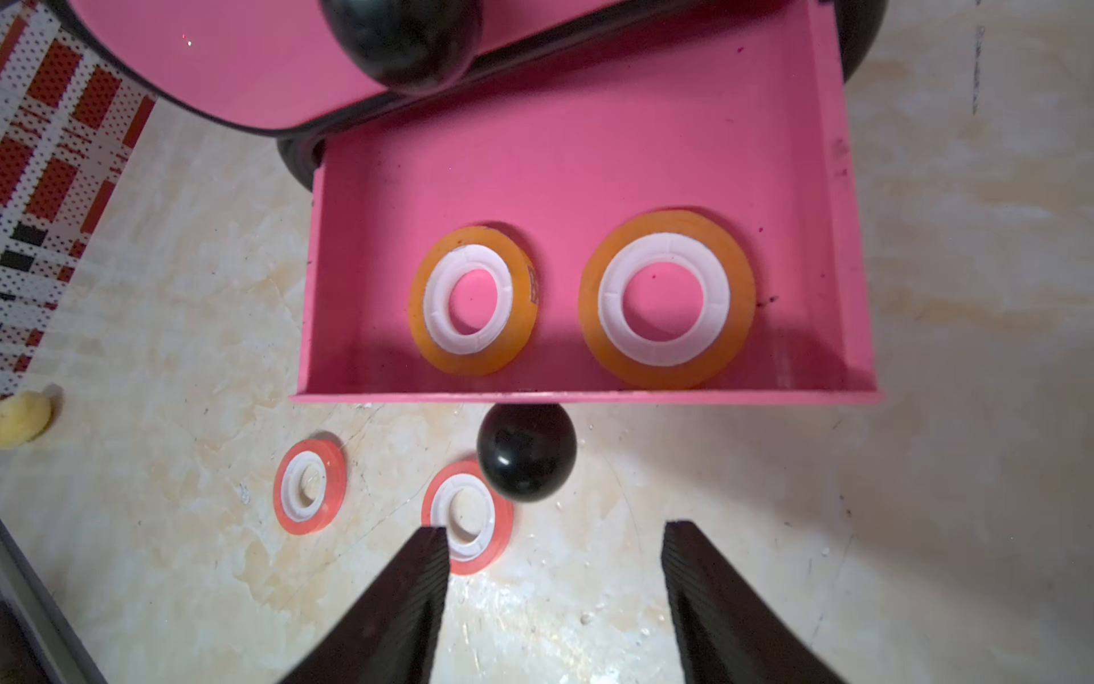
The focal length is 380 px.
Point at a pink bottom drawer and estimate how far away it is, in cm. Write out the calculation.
Location: (697, 115)
Opposite edges: (314, 201), (855, 201)
Span in the image = 855 − 314 = 541 px
Actual span ≈ 17.2 cm
Depth = focal length × actual span / span in the image = 380 × 17.2 / 541 = 12.1 cm
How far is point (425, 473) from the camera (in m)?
0.226
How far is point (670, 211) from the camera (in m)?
0.125
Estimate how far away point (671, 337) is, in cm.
12.5
